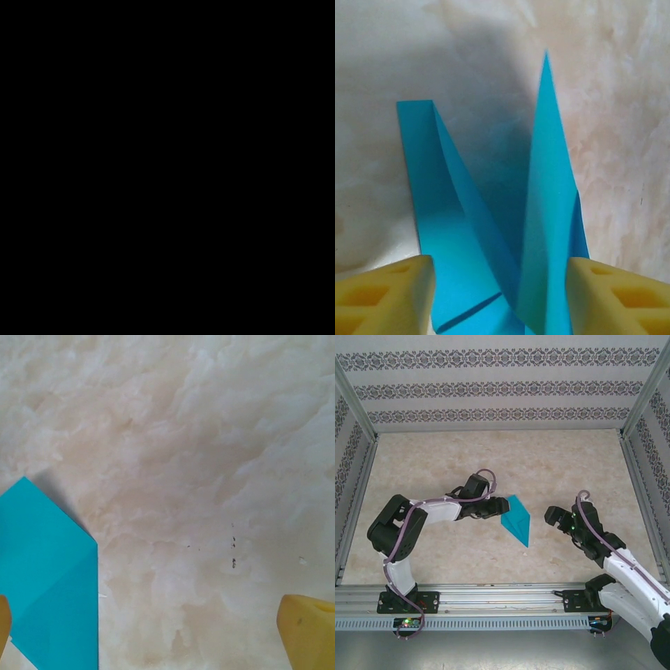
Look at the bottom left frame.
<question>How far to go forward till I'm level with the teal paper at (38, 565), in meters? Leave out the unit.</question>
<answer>0.120</answer>
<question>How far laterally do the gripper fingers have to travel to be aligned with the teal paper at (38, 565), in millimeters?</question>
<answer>left by 89</answer>
